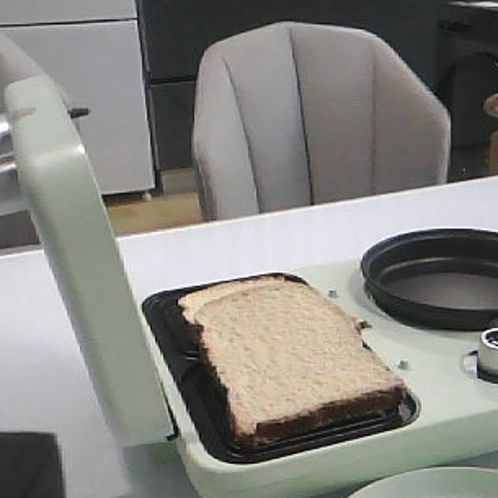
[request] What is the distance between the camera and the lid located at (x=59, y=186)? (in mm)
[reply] About 348 millimetres
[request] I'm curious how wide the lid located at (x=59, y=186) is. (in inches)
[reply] About 1.2 inches
